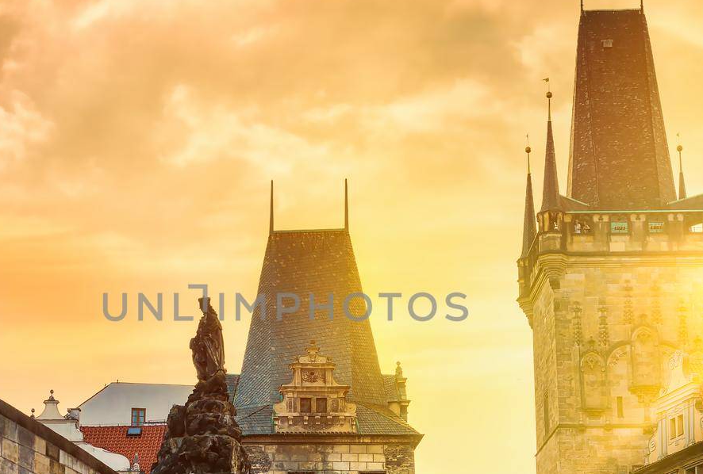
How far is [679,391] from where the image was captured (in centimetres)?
5480

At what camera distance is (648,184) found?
67.0 metres

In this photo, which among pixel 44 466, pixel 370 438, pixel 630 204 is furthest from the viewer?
pixel 630 204

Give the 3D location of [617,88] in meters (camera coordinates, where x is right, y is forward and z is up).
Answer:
(12.79, 69.92, 7.14)

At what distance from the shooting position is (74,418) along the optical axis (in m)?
50.6

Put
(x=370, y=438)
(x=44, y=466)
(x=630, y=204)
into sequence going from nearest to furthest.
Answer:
(x=44, y=466) < (x=370, y=438) < (x=630, y=204)

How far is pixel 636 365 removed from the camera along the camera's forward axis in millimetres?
61028

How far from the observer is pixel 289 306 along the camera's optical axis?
6430cm

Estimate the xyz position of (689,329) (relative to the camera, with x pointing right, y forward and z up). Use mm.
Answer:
(14369, 61398, -3946)

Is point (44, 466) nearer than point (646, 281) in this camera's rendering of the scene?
Yes

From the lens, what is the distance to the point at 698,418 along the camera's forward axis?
51.8m

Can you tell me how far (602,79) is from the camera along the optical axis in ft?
230

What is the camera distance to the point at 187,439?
19725 millimetres

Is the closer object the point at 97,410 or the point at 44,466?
the point at 44,466

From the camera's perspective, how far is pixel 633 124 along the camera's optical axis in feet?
227

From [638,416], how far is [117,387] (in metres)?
23.6

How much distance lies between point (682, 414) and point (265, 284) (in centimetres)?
2059

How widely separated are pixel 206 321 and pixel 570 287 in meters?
43.3

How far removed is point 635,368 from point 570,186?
11593mm

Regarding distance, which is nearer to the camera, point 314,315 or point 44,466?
point 44,466

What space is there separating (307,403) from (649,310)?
15.8 m

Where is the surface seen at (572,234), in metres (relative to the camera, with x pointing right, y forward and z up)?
(9.74, 63.68, 0.11)

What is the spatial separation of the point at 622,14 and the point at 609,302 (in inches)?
672
